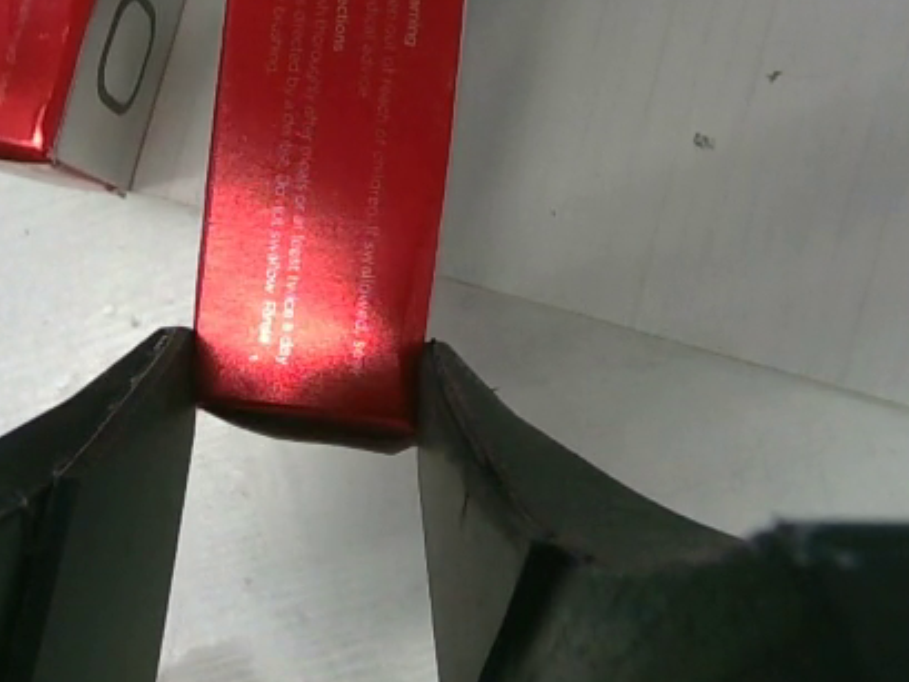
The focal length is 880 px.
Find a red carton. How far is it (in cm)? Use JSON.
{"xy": [345, 16], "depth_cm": 14.4}
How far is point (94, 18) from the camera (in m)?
0.154
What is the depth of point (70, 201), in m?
0.267
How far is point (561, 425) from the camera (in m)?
0.246
